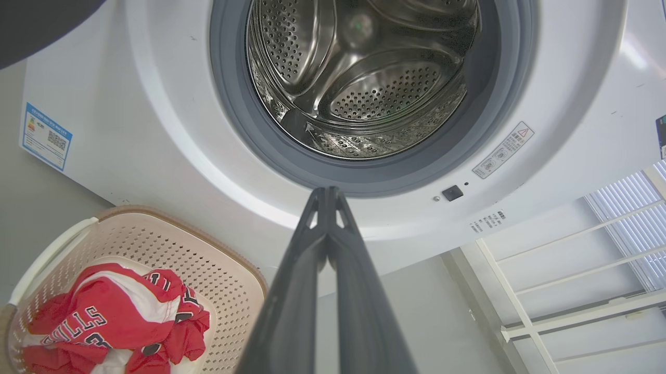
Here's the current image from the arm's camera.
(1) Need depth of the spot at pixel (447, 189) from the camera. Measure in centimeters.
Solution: About 37.0 cm.
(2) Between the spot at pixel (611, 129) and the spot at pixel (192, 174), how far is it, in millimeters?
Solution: My estimate is 527 mm.
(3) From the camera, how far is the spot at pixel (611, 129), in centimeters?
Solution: Around 26.7 cm.
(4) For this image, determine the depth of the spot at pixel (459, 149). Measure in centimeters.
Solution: The depth is 32.5 cm.
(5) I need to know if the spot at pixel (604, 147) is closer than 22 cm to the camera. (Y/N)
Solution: N.
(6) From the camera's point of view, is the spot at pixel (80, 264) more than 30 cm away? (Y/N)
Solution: Y.
